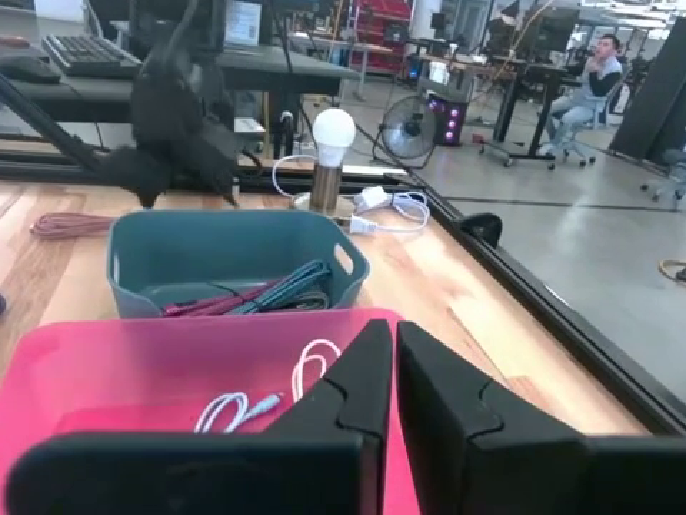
Is point (642,239) less than 1 meter away from where the picture was taken?
No
Is point (676,56) less than 3 meters away from where the picture was taken?
No
Is point (73,335) less than 0.7 meters away from where the picture was taken?
Yes
